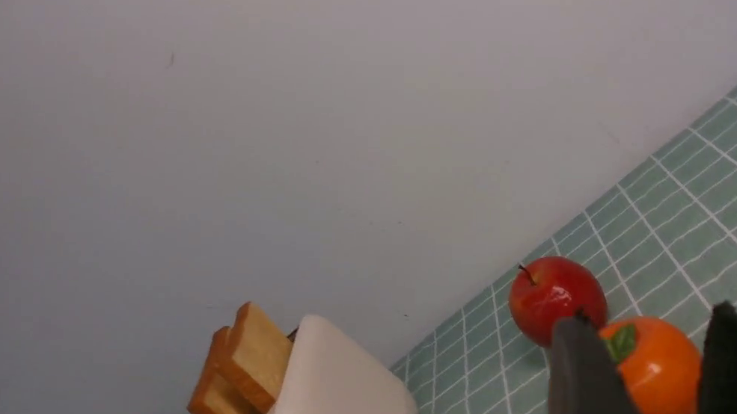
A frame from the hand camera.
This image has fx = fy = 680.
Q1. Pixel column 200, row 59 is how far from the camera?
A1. 710 mm

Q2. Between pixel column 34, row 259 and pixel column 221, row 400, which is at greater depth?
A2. pixel column 34, row 259

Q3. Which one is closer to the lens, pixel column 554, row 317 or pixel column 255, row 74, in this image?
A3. pixel column 554, row 317

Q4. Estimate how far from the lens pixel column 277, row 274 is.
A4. 814 mm

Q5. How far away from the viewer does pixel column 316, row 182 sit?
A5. 766 mm

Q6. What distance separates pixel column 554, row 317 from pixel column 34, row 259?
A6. 600 mm

